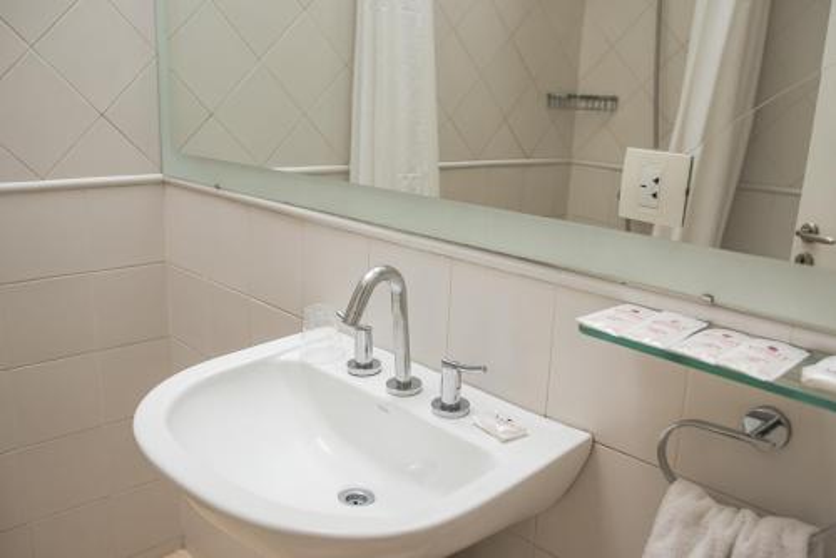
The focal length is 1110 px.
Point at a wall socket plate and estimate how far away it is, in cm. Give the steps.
Position in the image: (654, 186)
Opposite edges: (654, 224), (656, 151)
Span in pixels = sqrt((656 - 654)^2 + (224 - 151)^2) = 73 px
Physical span: about 9.6 cm
Distance from the camera = focal length * physical span / span in pixels = 1110 * 9.6 / 73 = 146.0 cm
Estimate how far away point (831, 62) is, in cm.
131.2
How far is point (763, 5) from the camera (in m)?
1.358
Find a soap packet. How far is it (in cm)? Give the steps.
Position in the image: (763, 358)
Opposite edges: (718, 360), (808, 355)
Span in pixels = sqrt((808 - 718)^2 + (360 - 355)^2) = 90 px
Physical span: about 10.4 cm
Distance from the camera = focal length * physical span / span in pixels = 1110 * 10.4 / 90 = 128.3 cm
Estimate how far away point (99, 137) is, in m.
2.265
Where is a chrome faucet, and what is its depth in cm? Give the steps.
Position in the image: (397, 321)
Opposite edges: (370, 269), (410, 395)
Span in pixels = sqrt((410 - 370)^2 + (395 - 269)^2) = 132 px
Physical span: about 19.7 cm
Distance from the camera = focal length * physical span / span in pixels = 1110 * 19.7 / 132 = 165.7 cm
